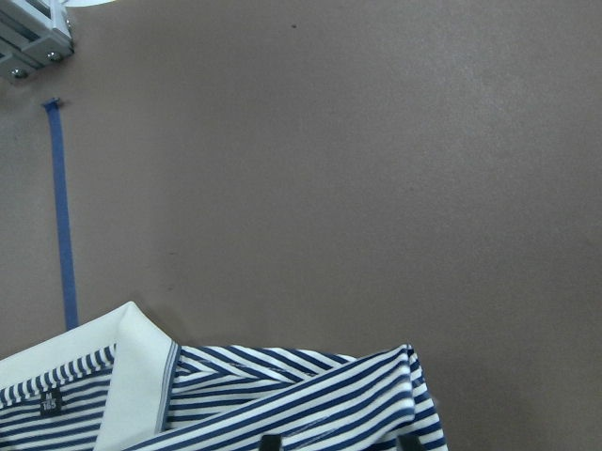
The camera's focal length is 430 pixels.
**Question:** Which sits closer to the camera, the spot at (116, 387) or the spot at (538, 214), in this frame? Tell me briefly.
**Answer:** The spot at (538, 214) sits closer.

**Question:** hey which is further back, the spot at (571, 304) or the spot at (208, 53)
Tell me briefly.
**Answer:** The spot at (208, 53) is more distant.

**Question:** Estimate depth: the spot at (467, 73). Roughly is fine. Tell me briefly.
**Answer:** Around 233 millimetres.

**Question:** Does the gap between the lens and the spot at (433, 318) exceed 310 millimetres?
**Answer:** nope

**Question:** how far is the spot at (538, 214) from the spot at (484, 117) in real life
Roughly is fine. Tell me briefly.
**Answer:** Straight line: 57 millimetres.

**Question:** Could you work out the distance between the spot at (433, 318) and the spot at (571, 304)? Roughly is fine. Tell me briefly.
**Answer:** I'd say 61 millimetres.

